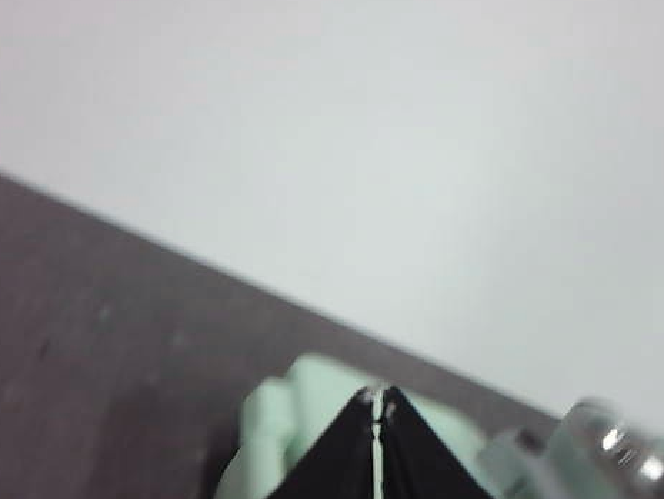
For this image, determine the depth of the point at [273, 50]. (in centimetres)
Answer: 69.1 cm
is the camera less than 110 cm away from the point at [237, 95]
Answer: Yep
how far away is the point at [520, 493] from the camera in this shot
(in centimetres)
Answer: 38.5 cm
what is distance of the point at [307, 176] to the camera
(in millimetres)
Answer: 744 mm
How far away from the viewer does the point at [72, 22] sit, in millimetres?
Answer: 655 mm
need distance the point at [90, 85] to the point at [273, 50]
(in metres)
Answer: 0.187 m
